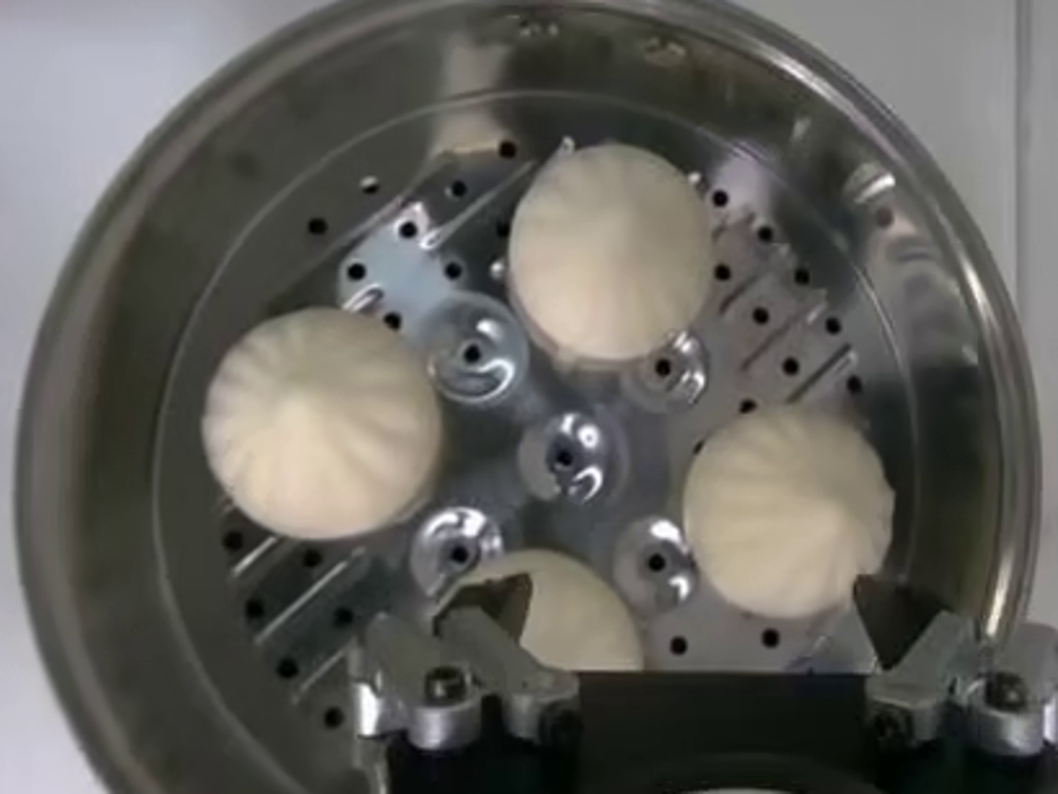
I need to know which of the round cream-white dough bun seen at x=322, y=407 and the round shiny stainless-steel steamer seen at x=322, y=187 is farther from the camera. round shiny stainless-steel steamer
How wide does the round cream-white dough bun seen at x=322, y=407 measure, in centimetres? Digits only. 7.1
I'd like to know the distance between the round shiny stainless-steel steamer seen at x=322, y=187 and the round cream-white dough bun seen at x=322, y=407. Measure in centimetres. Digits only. 10.3
